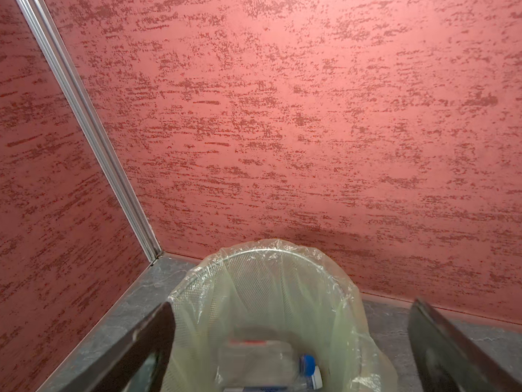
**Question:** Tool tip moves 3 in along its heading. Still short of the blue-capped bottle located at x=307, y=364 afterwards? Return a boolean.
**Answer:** true

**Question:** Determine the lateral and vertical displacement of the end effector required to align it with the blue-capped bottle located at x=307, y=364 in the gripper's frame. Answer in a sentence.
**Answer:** Move the gripper 1.5 in right and 15.1 in down.

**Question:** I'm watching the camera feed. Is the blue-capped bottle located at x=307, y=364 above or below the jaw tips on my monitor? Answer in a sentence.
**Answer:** The blue-capped bottle located at x=307, y=364 appears below the jaw tips in the picture.

